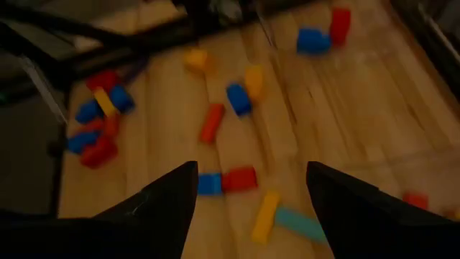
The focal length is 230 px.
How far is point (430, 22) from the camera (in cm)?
39.1
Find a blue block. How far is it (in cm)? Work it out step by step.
Pixel: (238, 98)
Edges: (231, 84), (246, 113)
Size in pixels = sqrt((246 - 231)**2 + (113 - 84)**2) = 33 px
Actual size ~ 5.8 cm
Depth = focal length * actual size / size in pixels = 230 * 5.8 / 33 = 40.4 cm
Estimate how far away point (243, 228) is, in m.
0.358
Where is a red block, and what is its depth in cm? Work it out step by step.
Pixel: (339, 29)
Edges: (331, 25), (349, 28)
Size in pixels = sqrt((349 - 331)**2 + (28 - 25)**2) = 18 px
Actual size ~ 3.2 cm
Depth = focal length * actual size / size in pixels = 230 * 3.2 / 18 = 40.9 cm
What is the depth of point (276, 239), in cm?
34.2
